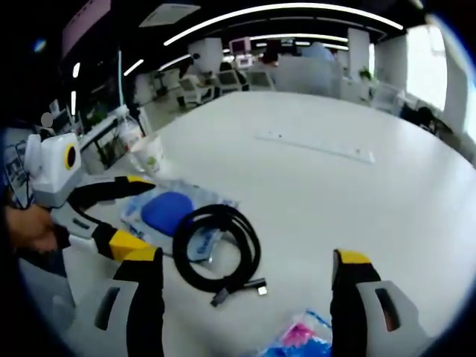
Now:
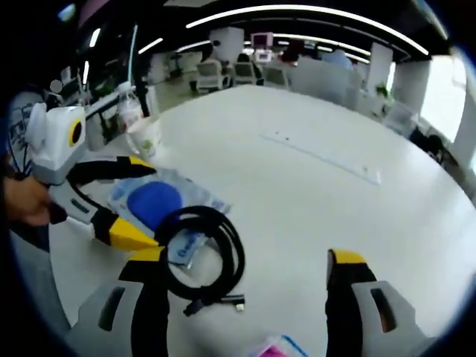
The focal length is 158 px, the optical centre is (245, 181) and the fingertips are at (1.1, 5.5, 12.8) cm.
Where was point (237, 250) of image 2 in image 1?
[251, 238]
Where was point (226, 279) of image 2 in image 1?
[245, 266]
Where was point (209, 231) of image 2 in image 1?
[223, 226]
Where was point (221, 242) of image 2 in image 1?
[236, 233]
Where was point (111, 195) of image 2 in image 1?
[125, 212]
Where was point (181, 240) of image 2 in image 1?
[199, 239]
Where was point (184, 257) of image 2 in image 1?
[204, 253]
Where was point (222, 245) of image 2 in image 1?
[238, 236]
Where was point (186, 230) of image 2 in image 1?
[201, 229]
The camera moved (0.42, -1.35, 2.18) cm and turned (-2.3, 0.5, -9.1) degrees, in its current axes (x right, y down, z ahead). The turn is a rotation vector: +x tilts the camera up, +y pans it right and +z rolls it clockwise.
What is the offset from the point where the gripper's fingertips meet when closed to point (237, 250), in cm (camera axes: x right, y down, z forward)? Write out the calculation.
Same point in image 1: (251, 238)
Lens distortion: too large to triangulate
Estimated depth ≈ 15.3 cm
Right of the camera ≈ -0.9 cm
Down from the camera ≈ 7.2 cm
From the fingertips = (right, down, depth) − fingertips = (-0.9, 7.2, 15.3) − (1.1, 5.5, 12.8) = (-2.0, 1.7, 2.5) cm
Between the fingers? no
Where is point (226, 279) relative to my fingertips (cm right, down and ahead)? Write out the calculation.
Same point in image 1: (245, 266)
Lens distortion: too large to triangulate
Estimated depth ≈ 13.3 cm
Right of the camera ≈ -1.8 cm
Down from the camera ≈ 9.6 cm
From the fingertips = (right, down, depth) − fingertips = (-1.8, 9.6, 13.3) − (1.1, 5.5, 12.8) = (-2.9, 4.1, 0.5) cm
Between the fingers? no
